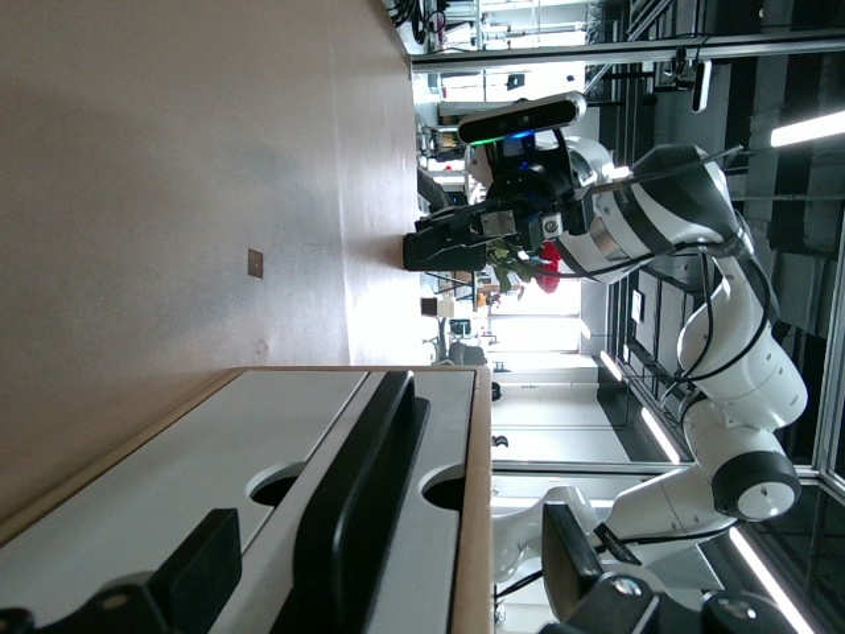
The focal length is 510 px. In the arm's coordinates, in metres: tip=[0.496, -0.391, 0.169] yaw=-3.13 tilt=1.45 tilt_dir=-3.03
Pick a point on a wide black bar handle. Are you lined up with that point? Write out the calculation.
Wide black bar handle: pixel (350, 515)
Going straight down, the gripper lands at: (349, 515)
Gap right in the picture: about 0.000 m
Gap up in the picture: about 0.000 m
Picture right, in the arm's axes = (cos(yaw), sin(yaw)) = (cos(-3.13), sin(-3.13)) = (-1.000, -0.012)
Picture up, in the arm's axes = (-sin(yaw), cos(yaw)) = (0.012, -1.000)
Move = gap right * picture right + gap up * picture up = 0.000 * (-1.000, -0.012) + 0.000 * (0.012, -1.000) = (0.000, 0.000) m
Goal = tip + move = (0.496, -0.391) + (0.000, 0.000) = (0.496, -0.391) m
Distance to move = sqrt(0.000^2 + 0.000^2) = 0.000 m
Lined up (within 0.02 m)? 0.000 < 0.02, so yes
